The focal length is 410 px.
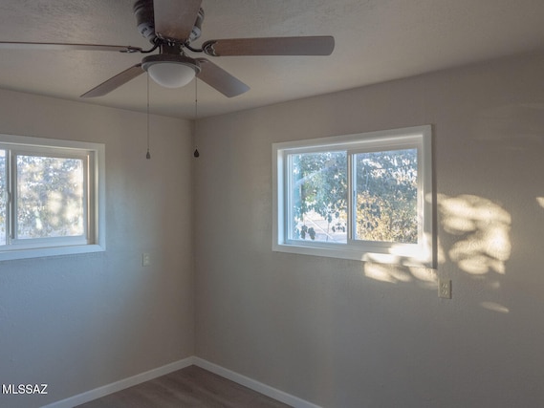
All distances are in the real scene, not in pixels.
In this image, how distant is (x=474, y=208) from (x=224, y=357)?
2550mm

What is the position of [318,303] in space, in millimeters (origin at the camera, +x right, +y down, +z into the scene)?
(351, 745, 3058)

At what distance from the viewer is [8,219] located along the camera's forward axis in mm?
2916

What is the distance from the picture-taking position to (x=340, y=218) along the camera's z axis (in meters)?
3.05

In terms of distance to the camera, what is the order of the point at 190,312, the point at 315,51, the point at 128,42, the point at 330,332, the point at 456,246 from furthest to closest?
the point at 190,312 > the point at 330,332 > the point at 456,246 > the point at 128,42 > the point at 315,51

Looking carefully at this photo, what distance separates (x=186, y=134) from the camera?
3.98 m

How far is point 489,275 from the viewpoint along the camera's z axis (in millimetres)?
2291

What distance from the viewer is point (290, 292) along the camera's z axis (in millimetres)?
3240

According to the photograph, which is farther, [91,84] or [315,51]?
[91,84]

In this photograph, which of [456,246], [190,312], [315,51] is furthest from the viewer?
[190,312]

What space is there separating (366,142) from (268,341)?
1.81m

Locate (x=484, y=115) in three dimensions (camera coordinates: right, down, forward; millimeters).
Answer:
(1197, -502, 2309)

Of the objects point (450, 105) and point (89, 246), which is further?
point (89, 246)

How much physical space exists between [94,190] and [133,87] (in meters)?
1.03

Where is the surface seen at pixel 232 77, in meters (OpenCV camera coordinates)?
(-0.17, -0.55, 1.76)

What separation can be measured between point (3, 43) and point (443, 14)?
5.57 feet

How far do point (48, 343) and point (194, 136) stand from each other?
2178mm

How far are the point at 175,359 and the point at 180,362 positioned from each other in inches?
2.2

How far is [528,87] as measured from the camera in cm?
217

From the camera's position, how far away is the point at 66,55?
2.15 metres

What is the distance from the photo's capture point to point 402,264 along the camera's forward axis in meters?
2.61

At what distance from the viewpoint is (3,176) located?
9.52 feet

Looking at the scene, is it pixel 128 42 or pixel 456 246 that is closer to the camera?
pixel 128 42
